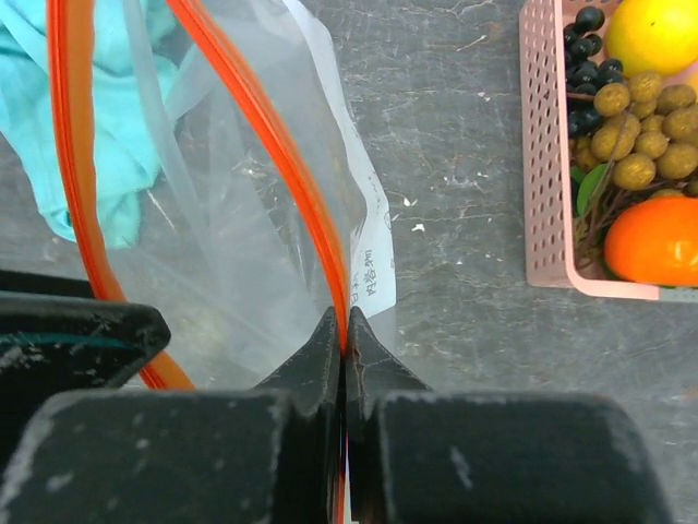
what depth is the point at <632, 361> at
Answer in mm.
363
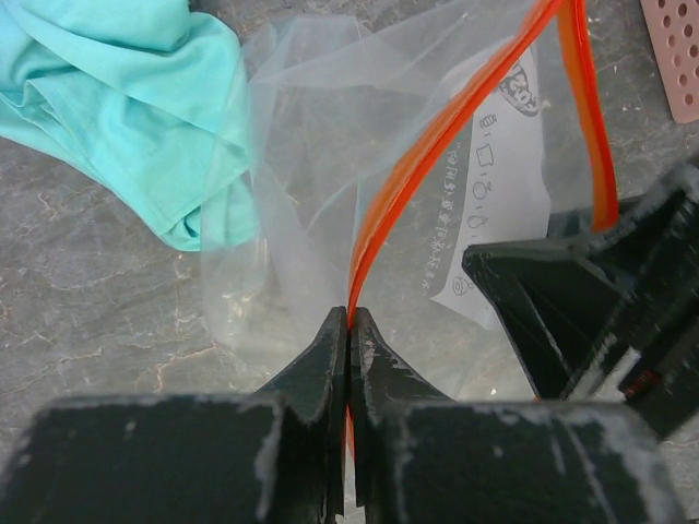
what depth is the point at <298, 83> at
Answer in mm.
332
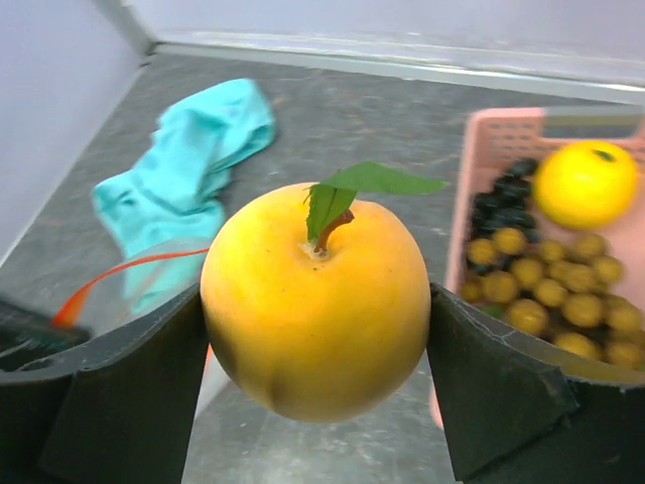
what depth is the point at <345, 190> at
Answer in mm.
101
